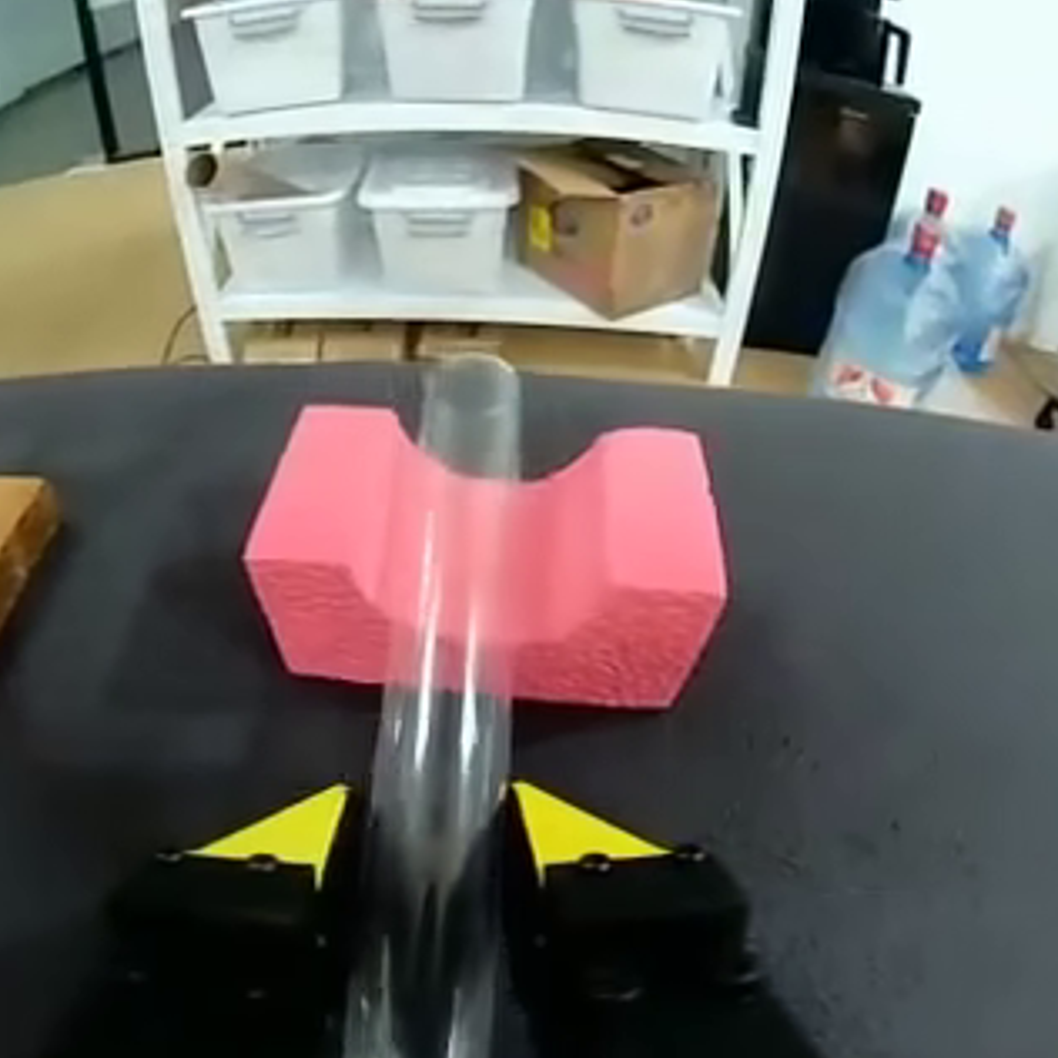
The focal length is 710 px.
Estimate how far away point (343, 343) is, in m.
1.513
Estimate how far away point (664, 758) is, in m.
0.131
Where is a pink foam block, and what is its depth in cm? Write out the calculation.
Pixel: (611, 560)
Edges: (250, 542), (724, 574)
Span in the image = sqrt((724 - 250)**2 + (574 - 542)**2) = 475 px
True span ~ 8.1 cm
Depth = focal length * true span / span in the image = 710 * 8.1 / 475 = 12.1 cm
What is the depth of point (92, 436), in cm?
20.1
